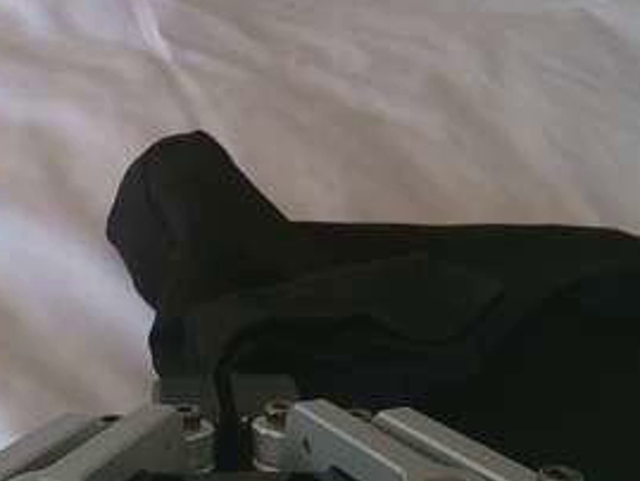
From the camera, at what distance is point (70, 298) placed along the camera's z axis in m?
0.323

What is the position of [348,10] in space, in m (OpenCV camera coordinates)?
(0.020, -0.167, 0.685)

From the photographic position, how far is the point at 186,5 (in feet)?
1.994

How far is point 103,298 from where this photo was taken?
325 millimetres

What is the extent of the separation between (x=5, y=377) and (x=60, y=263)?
0.209ft

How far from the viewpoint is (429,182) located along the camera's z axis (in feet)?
1.504

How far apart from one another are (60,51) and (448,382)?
1.081ft

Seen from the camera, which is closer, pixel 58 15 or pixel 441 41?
pixel 58 15

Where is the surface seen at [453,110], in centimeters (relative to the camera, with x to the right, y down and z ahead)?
(7.4, -7.4, 55.1)

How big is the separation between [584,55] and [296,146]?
0.327 m

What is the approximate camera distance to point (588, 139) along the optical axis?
0.551 metres

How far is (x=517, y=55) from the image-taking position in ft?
2.170

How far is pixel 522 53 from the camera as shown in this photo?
66.3cm

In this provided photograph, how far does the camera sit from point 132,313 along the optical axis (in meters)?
0.321

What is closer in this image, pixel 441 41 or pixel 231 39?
pixel 231 39

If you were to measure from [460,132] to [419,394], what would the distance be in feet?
0.887

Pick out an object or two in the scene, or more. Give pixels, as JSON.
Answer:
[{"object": "black cloth", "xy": [201, 222]}]
